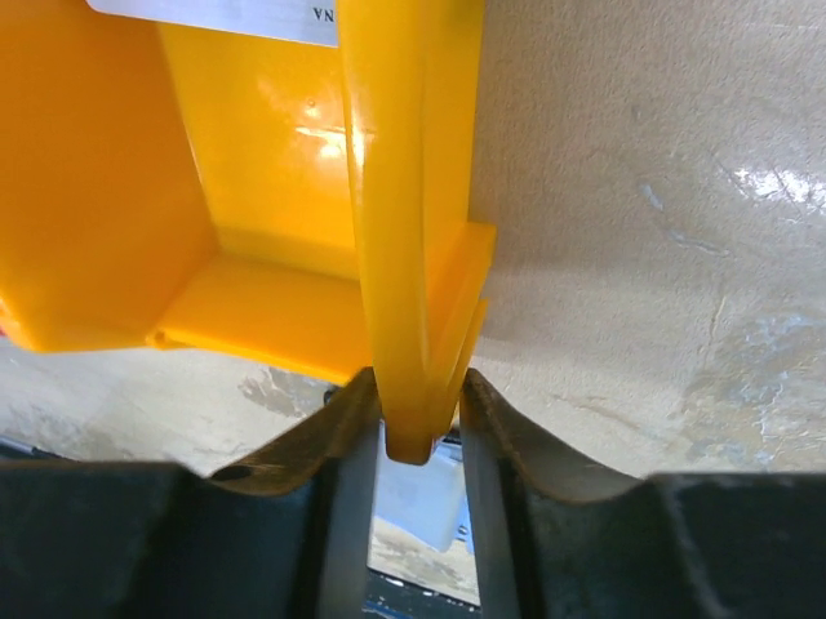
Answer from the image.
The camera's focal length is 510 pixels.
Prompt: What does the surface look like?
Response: It is a grayish-beige, slightly shiny surface with worn, stained patches.

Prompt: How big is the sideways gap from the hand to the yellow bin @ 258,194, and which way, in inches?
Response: left 2.2

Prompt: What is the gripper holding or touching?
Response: The gripper's dark fingers are around the edge of a yellow-orange plastic bin.

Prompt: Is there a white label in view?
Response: Yes, part of a white label with dark letters is visible at the top.

